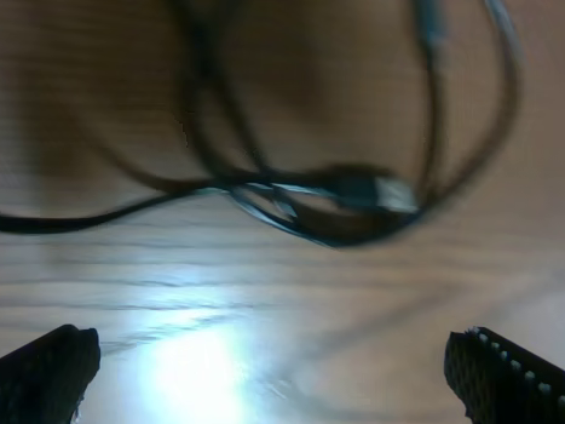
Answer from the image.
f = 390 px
At what distance from the camera does the surface at [103, 368] appear?
=> The surface at [103, 368] has a depth from the camera of 15.2 centimetres.
From this vantage point, how far off is the surface at [228, 149]?
=> Seen from the camera, the surface at [228, 149] lies at a depth of 14.9 centimetres.
Relative to the camera, is the surface at [271, 264] farther off than the surface at [1, 402]? (yes/no)
=> yes
The surface at [476, 147] closer than 37 centimetres to the lens? (yes/no)
=> yes
